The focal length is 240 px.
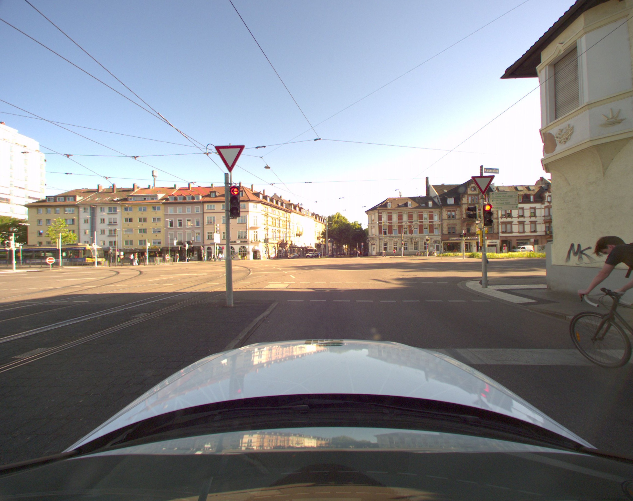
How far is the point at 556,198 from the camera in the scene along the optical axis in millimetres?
7391

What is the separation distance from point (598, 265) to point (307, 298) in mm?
6200

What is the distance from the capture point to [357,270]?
16.8 m

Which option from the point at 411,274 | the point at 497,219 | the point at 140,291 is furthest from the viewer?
the point at 497,219

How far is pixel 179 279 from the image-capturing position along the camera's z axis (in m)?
13.1

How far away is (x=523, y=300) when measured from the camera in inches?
268

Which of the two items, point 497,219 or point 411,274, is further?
point 497,219

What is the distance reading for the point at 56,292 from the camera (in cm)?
931

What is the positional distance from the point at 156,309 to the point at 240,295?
2335 mm

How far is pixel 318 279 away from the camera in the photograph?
39.4 ft

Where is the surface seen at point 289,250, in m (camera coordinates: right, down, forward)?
(-10.06, 0.48, 75.81)

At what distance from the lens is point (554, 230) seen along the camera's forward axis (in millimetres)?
7471

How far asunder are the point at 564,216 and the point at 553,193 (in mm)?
832

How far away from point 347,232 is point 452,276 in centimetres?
5711

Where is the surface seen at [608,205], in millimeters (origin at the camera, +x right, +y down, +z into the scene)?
(7344, -1099, 6044)

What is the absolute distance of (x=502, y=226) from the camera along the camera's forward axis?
56960 mm

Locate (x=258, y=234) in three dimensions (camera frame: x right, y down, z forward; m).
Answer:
(-15.50, -3.53, 59.20)

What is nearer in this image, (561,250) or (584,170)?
(584,170)

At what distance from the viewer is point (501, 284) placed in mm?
9258

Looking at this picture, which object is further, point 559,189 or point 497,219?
point 497,219

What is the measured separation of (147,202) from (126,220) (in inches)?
277

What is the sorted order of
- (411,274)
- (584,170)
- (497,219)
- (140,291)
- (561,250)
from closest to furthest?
(584,170) < (561,250) < (140,291) < (411,274) < (497,219)

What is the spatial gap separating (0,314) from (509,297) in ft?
44.8
